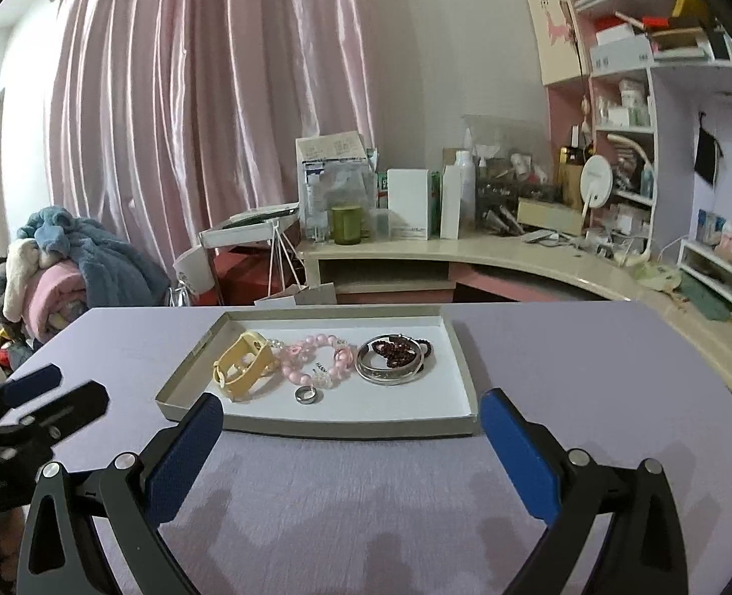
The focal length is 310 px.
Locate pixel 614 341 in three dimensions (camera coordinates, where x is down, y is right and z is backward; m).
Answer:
(0.057, 0.345, -0.324)

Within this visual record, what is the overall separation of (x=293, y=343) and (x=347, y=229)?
0.460m

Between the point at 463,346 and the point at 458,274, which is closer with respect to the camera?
the point at 463,346

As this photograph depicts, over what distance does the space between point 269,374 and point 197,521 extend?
0.182 metres

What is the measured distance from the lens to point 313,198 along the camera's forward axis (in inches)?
29.36

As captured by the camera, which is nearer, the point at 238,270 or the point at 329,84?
the point at 238,270

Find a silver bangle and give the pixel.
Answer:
(391, 366)

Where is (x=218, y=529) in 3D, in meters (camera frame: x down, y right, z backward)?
(0.166, -0.103, -0.156)

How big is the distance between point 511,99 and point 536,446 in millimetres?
1264

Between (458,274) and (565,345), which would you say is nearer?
(565,345)

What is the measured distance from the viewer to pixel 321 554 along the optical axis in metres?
0.147

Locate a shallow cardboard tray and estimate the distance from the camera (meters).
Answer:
(467, 381), 0.273 meters

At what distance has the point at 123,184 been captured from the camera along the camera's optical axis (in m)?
0.971

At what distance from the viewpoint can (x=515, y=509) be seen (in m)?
0.164

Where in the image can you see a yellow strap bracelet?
(246, 368)

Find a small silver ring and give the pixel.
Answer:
(306, 394)

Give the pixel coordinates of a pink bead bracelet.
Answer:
[316,361]

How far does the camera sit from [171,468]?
0.210 feet

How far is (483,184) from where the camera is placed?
3.031 feet

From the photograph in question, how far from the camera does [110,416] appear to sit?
0.802 feet

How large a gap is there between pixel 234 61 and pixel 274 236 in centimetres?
71.5

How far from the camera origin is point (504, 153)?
3.025ft
